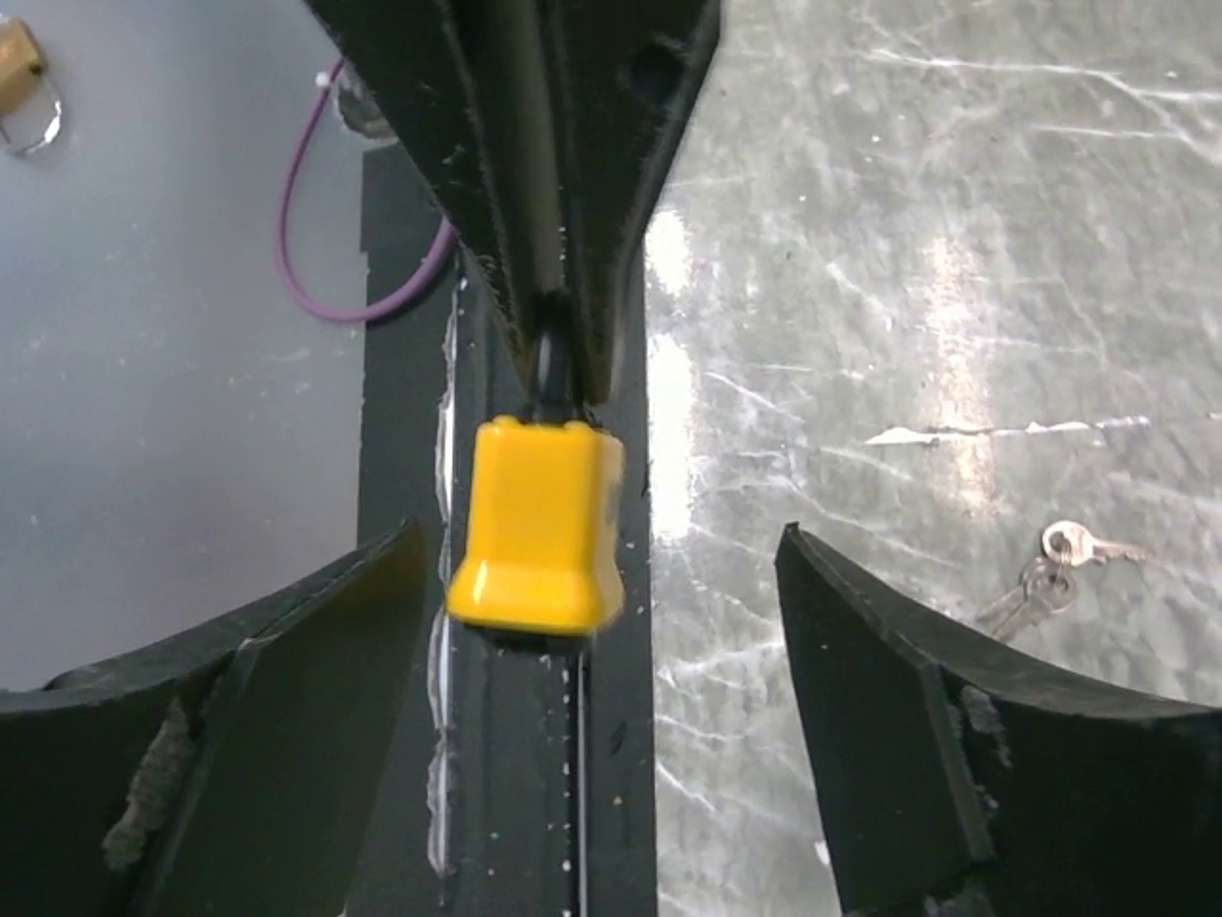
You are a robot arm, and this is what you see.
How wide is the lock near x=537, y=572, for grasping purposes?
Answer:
2.7 cm
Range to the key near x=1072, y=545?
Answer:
30.2 cm
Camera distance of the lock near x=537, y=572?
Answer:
12.6 cm
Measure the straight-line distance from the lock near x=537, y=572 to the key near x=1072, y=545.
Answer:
26.4 cm
